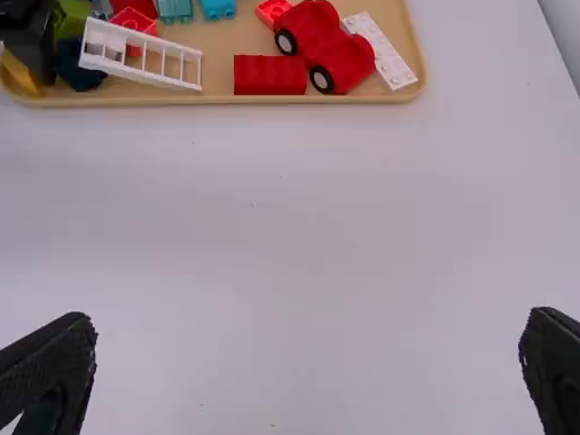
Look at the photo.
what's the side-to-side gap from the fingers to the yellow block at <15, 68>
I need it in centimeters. left by 23.1 centimeters
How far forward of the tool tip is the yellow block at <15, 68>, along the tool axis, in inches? about 10.9 inches
